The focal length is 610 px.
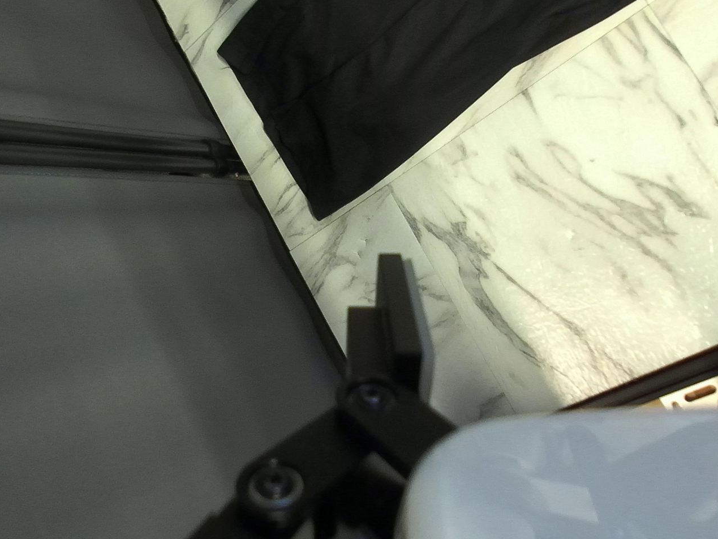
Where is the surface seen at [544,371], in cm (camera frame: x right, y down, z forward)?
(19.6, 10.8, 65.8)

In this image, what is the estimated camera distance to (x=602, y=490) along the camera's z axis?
0.069 meters

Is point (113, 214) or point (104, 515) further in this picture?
point (113, 214)

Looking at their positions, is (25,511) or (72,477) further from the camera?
(72,477)

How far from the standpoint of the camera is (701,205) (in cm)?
58.6

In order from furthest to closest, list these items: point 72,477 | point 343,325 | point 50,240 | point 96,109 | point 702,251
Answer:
1. point 343,325
2. point 96,109
3. point 702,251
4. point 50,240
5. point 72,477

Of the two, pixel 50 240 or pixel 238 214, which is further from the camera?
pixel 238 214

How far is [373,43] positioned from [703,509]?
2.277 ft

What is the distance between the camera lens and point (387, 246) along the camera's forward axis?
72.1cm

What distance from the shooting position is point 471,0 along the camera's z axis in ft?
2.137

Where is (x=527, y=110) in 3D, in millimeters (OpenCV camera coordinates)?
(172, -163, 643)

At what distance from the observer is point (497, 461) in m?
0.072

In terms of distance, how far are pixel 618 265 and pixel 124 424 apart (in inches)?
19.12

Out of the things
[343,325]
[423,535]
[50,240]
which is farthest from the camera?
[343,325]

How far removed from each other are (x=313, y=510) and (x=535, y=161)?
602 mm

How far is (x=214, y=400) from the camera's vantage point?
0.589m

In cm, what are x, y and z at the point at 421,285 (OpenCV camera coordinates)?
(7.1, 1.9, 70.9)

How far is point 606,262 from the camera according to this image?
62.4 cm

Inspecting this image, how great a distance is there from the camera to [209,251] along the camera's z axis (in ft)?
2.278

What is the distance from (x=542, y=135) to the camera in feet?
2.096

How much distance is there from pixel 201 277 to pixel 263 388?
139 millimetres

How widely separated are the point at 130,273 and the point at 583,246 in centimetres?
45.1
